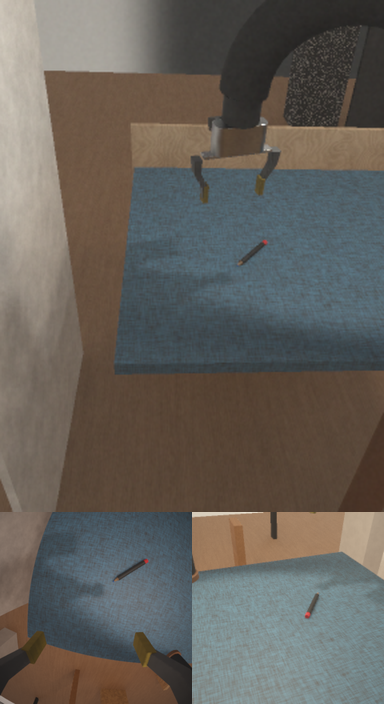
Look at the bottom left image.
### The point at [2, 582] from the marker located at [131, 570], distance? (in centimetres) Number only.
54.1

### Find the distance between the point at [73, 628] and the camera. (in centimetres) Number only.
33.7

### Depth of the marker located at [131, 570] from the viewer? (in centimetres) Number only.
27.8

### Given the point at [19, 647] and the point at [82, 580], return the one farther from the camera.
point at [19, 647]

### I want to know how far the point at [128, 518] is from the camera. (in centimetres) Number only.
24.5

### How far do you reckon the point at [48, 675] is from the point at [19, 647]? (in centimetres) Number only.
64.9

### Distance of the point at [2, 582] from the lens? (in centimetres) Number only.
37.8

